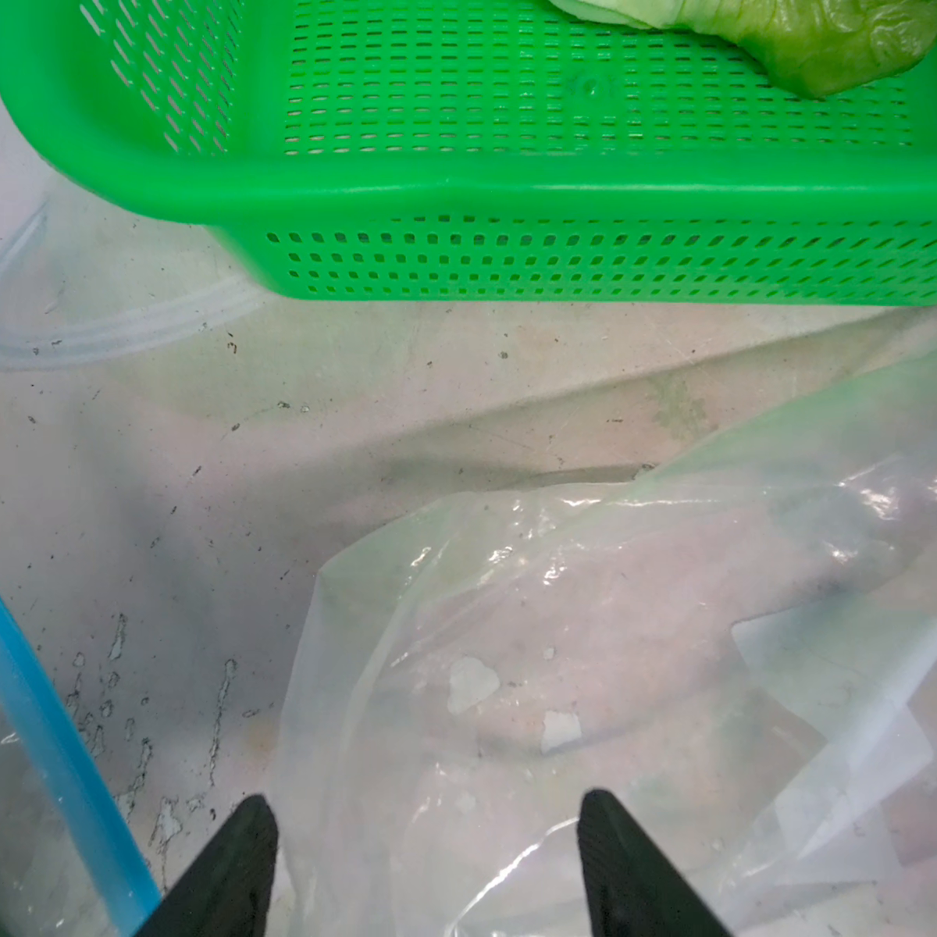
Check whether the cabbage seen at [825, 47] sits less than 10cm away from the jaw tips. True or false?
False.

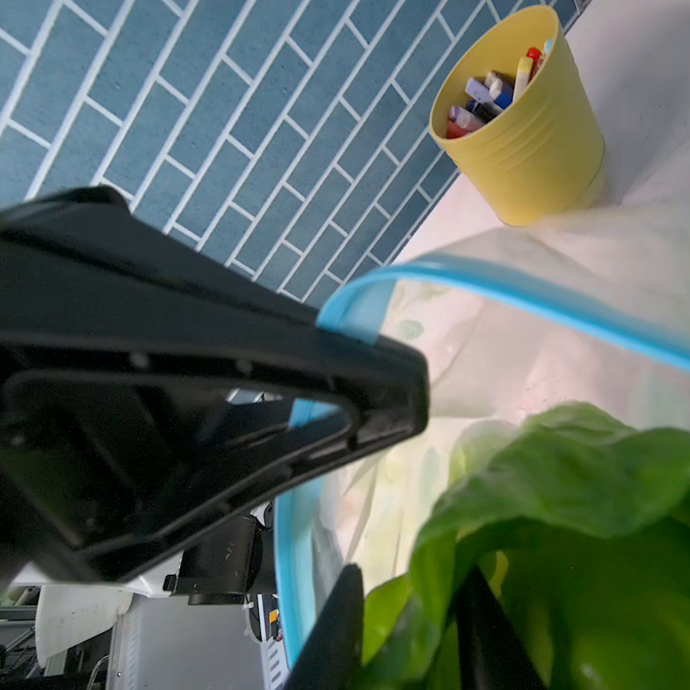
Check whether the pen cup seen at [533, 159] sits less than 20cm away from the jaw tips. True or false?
False.

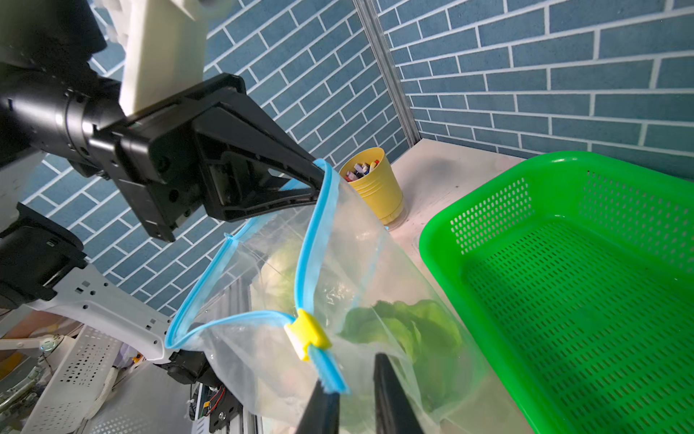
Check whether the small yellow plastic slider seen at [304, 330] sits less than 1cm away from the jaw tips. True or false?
False.

